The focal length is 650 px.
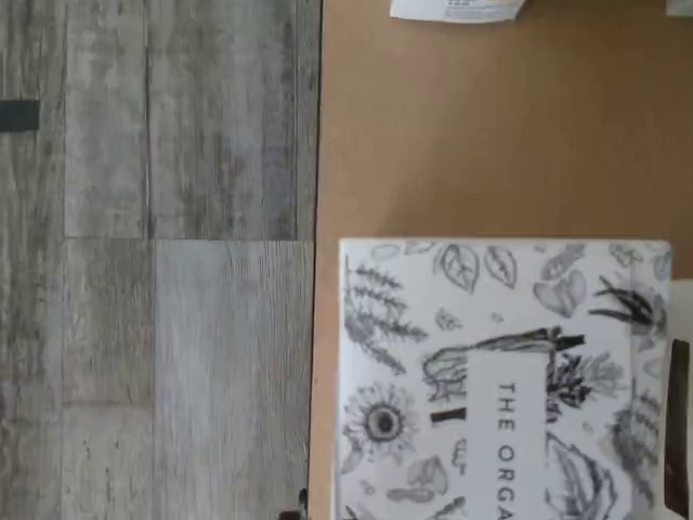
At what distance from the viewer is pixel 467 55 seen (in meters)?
0.305

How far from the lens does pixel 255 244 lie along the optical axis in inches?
15.06

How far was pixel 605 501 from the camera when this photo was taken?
12.0cm

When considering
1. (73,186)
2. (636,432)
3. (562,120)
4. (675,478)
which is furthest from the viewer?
(73,186)

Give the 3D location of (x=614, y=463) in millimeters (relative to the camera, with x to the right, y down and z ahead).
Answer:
(47, 35, 121)

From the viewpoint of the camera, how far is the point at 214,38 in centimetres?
38.2

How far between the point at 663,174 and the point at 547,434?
223 mm

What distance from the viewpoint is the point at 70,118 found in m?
0.382

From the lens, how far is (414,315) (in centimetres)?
12.5

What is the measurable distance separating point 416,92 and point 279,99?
107 mm

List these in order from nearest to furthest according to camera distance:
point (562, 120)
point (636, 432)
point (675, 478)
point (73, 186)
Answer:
point (636, 432)
point (675, 478)
point (562, 120)
point (73, 186)

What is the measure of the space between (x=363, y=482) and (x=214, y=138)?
295 mm

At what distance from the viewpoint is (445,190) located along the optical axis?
12.05 inches

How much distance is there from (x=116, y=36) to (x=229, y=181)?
106 millimetres

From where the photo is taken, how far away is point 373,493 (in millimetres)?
124

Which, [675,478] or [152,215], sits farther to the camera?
[152,215]

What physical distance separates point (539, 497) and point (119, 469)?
1.055ft

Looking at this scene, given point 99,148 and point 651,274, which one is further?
point 99,148

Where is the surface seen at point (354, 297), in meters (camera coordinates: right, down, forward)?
(0.000, 0.005, 0.126)

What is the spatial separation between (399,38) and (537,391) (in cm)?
22.7

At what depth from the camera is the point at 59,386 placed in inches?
15.05

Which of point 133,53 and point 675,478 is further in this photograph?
point 133,53

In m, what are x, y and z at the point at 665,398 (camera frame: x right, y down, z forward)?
(0.130, 0.053, 0.275)
